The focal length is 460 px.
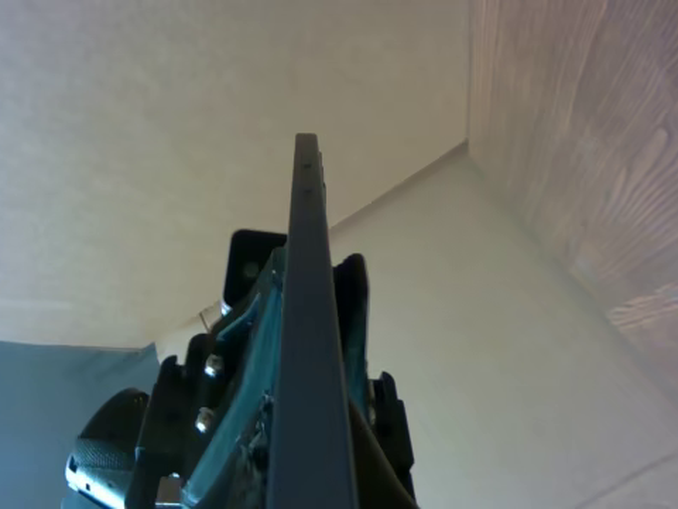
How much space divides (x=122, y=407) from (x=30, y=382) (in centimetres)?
87.7

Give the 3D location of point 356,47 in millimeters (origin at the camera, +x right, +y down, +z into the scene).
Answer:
(19, -228, 503)

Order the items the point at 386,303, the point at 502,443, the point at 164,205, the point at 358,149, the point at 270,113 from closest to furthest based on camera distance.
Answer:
the point at 270,113 → the point at 164,205 → the point at 358,149 → the point at 502,443 → the point at 386,303

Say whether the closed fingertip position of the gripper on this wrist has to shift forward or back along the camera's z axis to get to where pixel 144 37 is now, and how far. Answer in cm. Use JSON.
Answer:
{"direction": "forward", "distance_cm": 27.0}

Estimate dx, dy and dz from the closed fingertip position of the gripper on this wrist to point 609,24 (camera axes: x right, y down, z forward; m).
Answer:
(0.221, -0.219, 0.278)

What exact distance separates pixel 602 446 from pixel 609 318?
0.676 feet

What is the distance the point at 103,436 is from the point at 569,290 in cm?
80.5

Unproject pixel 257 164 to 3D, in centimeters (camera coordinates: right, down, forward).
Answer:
(-10.5, -11.6, 58.8)

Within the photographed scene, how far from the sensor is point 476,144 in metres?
0.837

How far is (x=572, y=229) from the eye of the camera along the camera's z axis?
2.272ft

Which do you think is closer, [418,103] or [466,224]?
[418,103]

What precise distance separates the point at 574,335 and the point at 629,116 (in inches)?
19.34

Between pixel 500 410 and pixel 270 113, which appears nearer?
pixel 270 113

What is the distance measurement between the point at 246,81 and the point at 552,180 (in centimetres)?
43.9

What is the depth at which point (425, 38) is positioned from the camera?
552mm

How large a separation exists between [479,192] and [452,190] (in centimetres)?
5.1

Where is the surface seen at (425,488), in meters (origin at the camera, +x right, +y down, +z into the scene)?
(0.150, 0.405, 0.799)

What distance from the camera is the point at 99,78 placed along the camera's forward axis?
0.373 meters

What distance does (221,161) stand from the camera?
548 mm

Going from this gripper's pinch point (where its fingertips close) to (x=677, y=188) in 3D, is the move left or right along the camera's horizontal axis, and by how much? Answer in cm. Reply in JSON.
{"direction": "right", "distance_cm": 31.1}

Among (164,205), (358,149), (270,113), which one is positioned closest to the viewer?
(270,113)

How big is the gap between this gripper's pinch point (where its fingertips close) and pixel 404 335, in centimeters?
80.8

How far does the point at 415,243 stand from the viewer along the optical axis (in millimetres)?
920

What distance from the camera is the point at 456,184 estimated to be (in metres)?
0.922

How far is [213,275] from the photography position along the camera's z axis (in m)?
0.793

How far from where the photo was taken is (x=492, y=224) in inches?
35.25

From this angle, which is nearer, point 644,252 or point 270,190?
point 644,252
